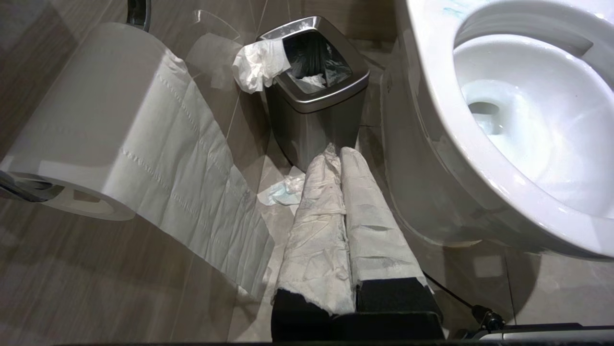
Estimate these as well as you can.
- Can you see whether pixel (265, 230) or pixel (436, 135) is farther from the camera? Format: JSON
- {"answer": "pixel (265, 230)"}
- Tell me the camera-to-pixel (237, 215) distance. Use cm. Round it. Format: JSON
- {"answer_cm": 35}
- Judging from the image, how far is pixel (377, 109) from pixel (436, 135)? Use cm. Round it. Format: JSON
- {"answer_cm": 54}
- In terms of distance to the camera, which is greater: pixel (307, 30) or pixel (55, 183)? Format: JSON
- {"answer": "pixel (307, 30)"}
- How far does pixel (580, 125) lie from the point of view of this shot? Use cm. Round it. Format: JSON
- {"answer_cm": 52}
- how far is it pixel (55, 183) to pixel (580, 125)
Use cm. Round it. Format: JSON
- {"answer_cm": 69}
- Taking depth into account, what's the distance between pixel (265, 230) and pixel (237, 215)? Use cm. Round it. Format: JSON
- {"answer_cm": 14}
